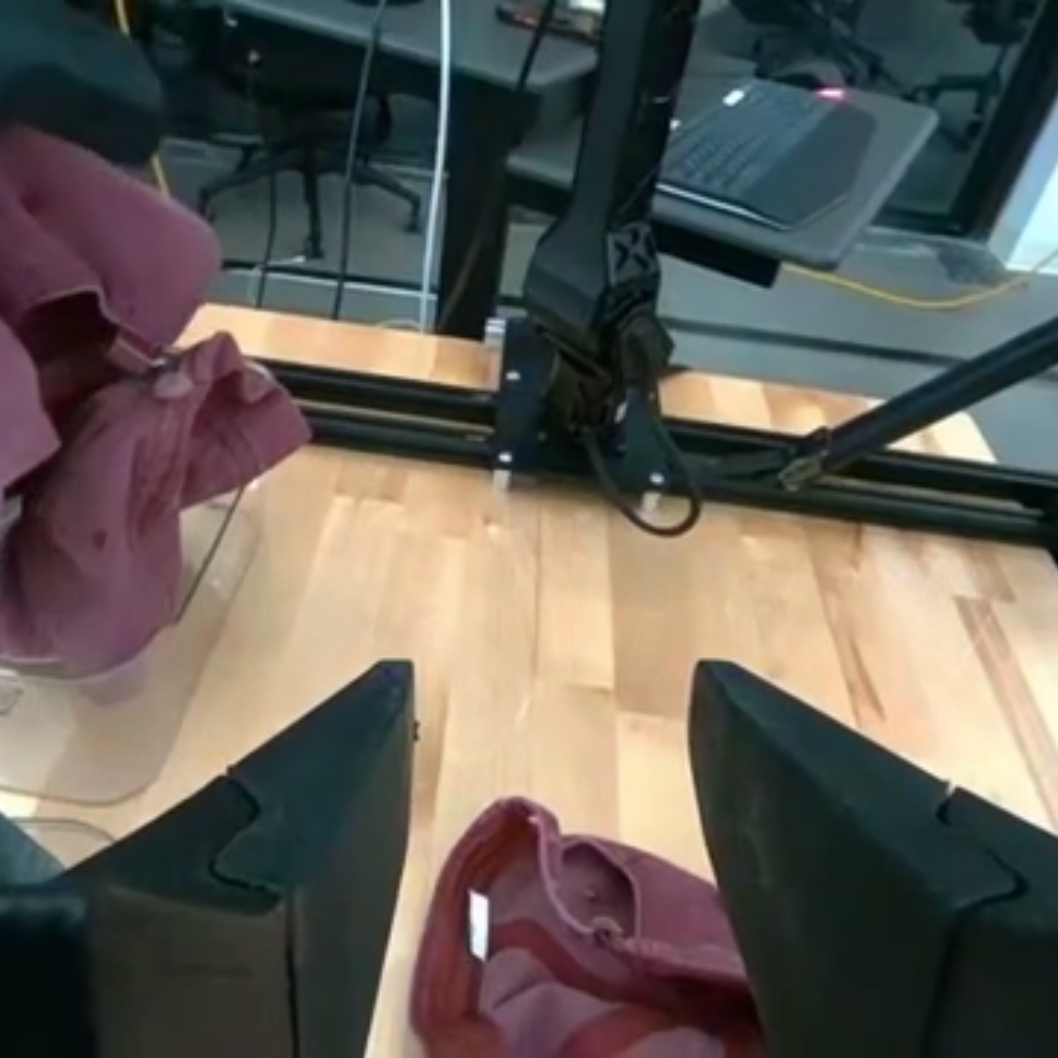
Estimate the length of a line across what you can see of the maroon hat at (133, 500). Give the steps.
Actual size ≈ 17.8 cm
Endpoints: (12, 662), (241, 357)
Size in pixels = √((241 - 12)² + (662 - 357)²) = 381 px
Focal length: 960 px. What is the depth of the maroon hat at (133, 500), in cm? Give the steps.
Distance from the camera = focal length × actual size / size in pixels = 960 × 17.8 / 381 = 44.9 cm
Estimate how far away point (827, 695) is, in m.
0.566
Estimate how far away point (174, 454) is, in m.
0.414
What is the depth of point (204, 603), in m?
0.569
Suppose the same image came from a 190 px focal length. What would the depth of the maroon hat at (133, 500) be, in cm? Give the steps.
Distance from the camera = focal length × actual size / size in pixels = 190 × 17.8 / 381 = 8.9 cm
